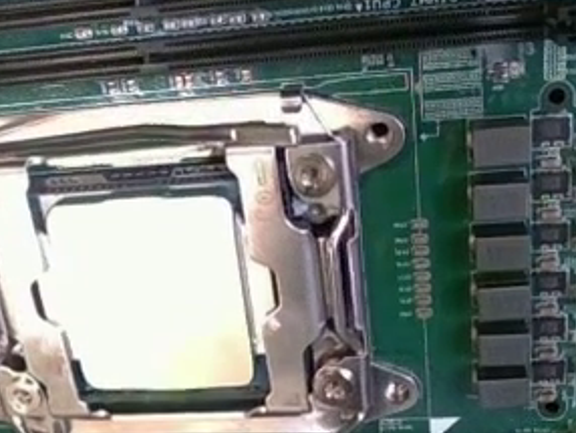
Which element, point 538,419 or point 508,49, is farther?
point 538,419

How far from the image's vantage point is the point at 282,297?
6.20 inches

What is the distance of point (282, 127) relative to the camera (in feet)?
0.492

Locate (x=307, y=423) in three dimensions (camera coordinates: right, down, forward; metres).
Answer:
(0.004, 0.046, 0.174)

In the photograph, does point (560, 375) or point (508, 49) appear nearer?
point (508, 49)

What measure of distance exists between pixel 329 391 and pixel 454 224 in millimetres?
44

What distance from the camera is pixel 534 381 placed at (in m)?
0.166

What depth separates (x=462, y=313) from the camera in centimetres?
16.2

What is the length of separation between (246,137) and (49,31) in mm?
42

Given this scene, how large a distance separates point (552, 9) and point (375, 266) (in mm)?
59

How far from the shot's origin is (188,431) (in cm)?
18.0

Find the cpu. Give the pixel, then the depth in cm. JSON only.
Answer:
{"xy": [154, 291], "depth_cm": 16.0}

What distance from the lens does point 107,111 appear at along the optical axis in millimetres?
154

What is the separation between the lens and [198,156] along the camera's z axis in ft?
0.500

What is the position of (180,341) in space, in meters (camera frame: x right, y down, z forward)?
(-0.022, 0.026, 0.163)

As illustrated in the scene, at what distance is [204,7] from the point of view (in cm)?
14.4

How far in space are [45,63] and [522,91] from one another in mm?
89
